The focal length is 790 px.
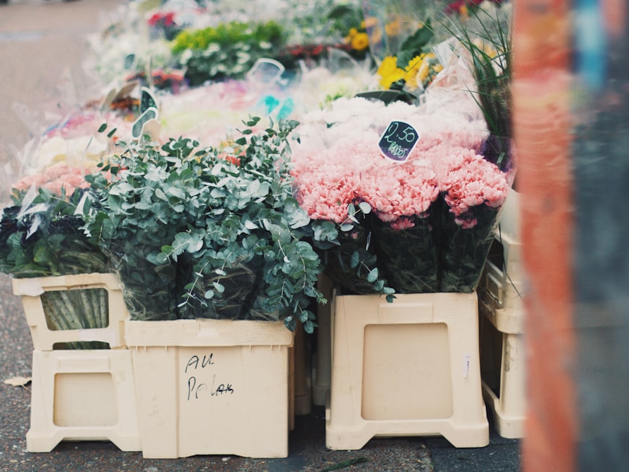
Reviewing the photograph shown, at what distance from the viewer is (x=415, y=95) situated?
3294 mm

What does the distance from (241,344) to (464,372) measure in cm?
74

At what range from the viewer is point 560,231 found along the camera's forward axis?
3.22ft

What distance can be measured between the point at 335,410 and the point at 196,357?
1.63 ft

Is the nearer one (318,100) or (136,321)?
(136,321)

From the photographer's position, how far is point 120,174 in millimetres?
2485

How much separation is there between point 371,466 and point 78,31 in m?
11.3

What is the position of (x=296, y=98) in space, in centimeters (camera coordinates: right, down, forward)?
(-9, -65, 375)

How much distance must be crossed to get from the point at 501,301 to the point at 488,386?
0.43 meters

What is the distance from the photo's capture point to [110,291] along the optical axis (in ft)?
8.56

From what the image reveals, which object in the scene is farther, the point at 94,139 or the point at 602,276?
the point at 94,139

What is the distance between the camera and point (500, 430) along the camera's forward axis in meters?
2.72

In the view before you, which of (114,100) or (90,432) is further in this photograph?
(114,100)

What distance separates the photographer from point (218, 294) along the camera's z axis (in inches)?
94.9

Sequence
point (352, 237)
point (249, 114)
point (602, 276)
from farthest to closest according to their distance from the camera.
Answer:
point (249, 114) > point (352, 237) > point (602, 276)

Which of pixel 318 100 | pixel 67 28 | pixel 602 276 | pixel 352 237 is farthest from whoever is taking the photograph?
pixel 67 28

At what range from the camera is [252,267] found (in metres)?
2.39

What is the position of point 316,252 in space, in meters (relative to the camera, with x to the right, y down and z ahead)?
(0.01, 0.05, 2.58)

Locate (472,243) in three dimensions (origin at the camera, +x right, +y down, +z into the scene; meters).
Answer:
(0.50, 0.02, 2.46)

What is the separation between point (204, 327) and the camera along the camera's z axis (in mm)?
2499

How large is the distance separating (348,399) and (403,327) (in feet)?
0.99

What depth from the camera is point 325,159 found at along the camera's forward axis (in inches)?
102

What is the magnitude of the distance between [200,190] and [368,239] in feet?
1.78
